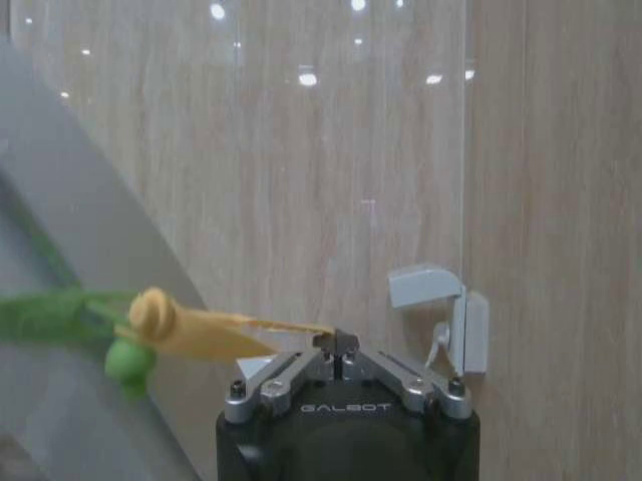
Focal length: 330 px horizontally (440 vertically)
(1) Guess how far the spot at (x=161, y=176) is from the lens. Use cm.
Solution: 60.8 centimetres
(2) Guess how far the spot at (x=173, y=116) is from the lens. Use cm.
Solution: 60.4 centimetres
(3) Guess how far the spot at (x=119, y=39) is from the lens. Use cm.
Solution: 60.9 centimetres
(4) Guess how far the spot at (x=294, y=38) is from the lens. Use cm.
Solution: 56.9 centimetres
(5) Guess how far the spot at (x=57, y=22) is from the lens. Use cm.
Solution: 62.3 centimetres
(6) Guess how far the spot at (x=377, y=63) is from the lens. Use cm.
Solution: 55.1 centimetres
